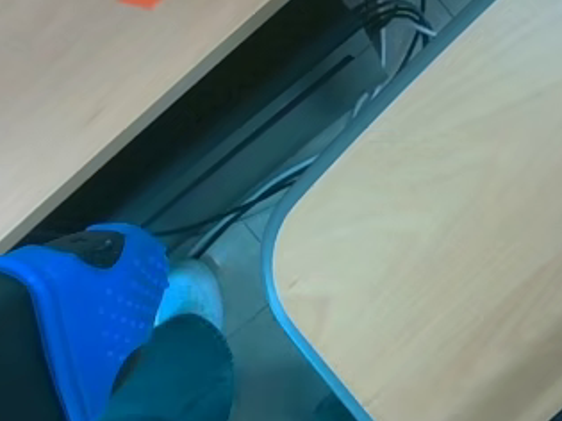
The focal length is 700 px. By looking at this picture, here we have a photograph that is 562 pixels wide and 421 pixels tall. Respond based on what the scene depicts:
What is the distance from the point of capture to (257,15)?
379mm

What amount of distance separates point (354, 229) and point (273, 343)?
0.790 meters

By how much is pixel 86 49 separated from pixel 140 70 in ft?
0.102

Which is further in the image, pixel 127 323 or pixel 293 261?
pixel 293 261

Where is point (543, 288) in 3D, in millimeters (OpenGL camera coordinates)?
(134, -40, -345)

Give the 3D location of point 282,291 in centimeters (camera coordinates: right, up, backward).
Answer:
(0.2, -4.3, -37.3)

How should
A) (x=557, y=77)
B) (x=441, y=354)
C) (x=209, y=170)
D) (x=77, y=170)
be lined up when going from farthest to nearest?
(x=209, y=170), (x=77, y=170), (x=441, y=354), (x=557, y=77)

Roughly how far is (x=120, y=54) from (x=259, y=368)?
32.20 inches

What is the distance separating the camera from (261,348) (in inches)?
44.52

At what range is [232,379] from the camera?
105.0 cm

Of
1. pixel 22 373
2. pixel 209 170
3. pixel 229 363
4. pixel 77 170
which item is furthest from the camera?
pixel 229 363

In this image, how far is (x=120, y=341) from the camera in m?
0.108

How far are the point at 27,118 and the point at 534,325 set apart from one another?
29.5cm

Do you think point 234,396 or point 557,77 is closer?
point 557,77

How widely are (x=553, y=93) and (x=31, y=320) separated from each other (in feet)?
0.990

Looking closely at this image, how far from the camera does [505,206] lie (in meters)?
0.345

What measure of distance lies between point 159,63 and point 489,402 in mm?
252

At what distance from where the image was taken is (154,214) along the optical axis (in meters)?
0.623

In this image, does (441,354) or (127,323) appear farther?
(441,354)

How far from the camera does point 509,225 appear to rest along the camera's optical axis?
0.346 m

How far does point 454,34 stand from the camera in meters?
0.345

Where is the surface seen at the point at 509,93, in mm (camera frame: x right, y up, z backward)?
(113, 58, -339)

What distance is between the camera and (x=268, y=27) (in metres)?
0.528
